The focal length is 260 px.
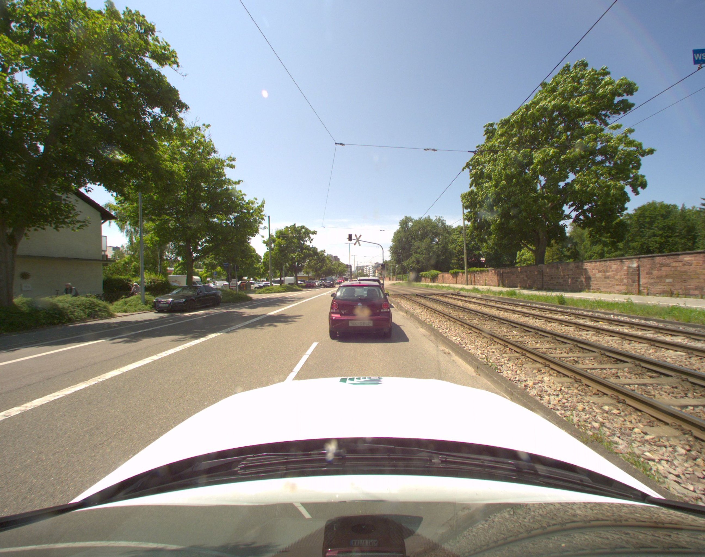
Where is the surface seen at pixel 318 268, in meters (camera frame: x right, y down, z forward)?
(-10.33, -2.19, 70.66)

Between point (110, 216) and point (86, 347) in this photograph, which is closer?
point (86, 347)

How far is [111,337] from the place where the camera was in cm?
774

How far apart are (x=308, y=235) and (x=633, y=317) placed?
4888 cm

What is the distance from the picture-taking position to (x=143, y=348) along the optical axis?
6055 mm

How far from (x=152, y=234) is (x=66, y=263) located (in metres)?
5.05

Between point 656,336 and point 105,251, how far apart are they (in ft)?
101

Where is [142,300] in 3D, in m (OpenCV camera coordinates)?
(-12.39, 1.36, 15.17)

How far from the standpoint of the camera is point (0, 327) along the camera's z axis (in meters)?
8.77

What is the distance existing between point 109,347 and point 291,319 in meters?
4.98

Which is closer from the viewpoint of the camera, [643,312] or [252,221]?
[643,312]

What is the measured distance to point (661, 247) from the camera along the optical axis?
54446 mm

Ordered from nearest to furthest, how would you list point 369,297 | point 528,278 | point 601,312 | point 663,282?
point 369,297, point 601,312, point 663,282, point 528,278

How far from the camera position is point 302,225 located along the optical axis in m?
49.6

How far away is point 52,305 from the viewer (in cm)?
1061

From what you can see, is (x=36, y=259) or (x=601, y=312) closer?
(x=601, y=312)

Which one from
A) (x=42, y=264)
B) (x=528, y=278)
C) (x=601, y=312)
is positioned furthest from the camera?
(x=528, y=278)

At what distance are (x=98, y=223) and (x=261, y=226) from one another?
11179 millimetres

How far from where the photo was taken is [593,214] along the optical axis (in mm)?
19792

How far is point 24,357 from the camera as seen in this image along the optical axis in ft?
19.4

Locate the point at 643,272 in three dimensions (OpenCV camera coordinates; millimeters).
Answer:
(14826, -228, 13669)

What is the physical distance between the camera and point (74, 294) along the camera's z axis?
1402cm

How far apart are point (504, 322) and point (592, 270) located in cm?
1284
